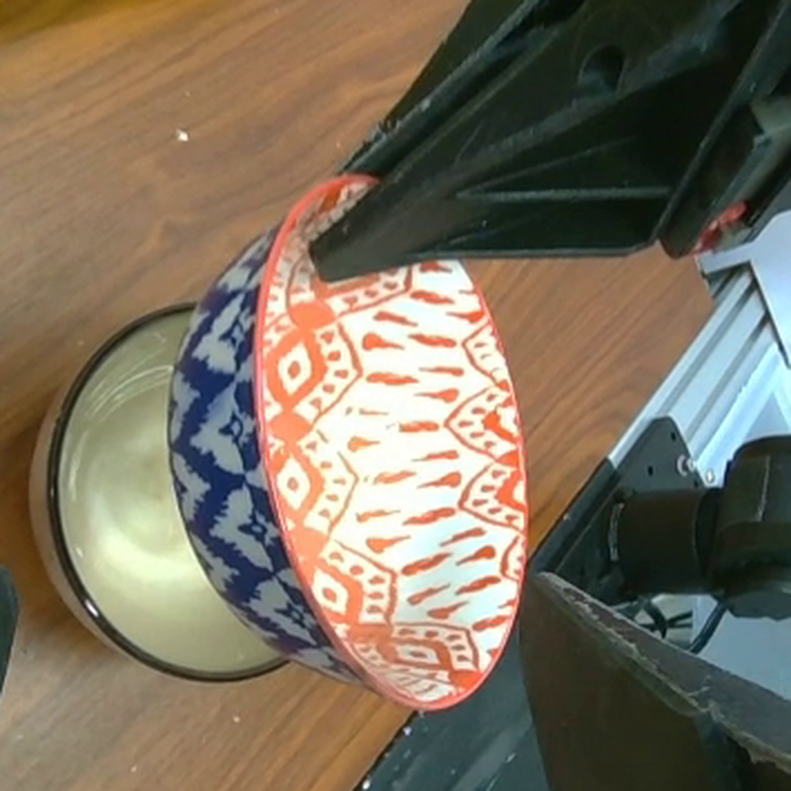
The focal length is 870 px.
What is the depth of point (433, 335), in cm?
23.7
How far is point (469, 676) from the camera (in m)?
0.199
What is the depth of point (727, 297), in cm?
68.0
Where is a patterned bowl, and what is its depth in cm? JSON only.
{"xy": [348, 446], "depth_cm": 24.3}
